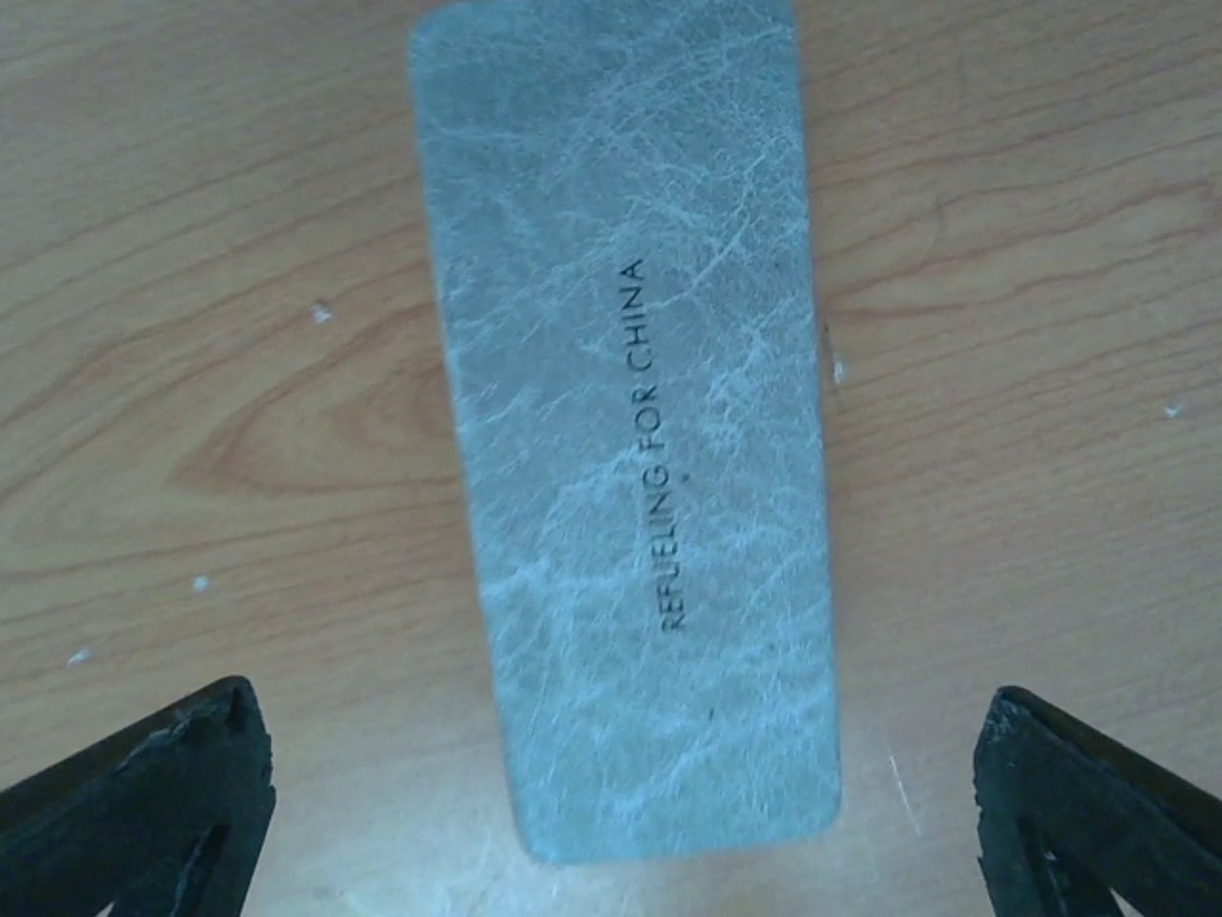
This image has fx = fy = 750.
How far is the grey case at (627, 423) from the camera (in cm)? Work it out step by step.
Real size ≈ 6.3 cm
Edge pixels: (459, 437), (817, 409)
Apparent size = √((817 − 459)² + (437 − 409)²) = 359 px
Distance from the camera = focal length × real size ÷ apparent size = 750 × 6.3 ÷ 359 = 13.2 cm
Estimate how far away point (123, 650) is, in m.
0.174
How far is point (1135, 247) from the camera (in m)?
0.163
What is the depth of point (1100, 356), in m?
0.167
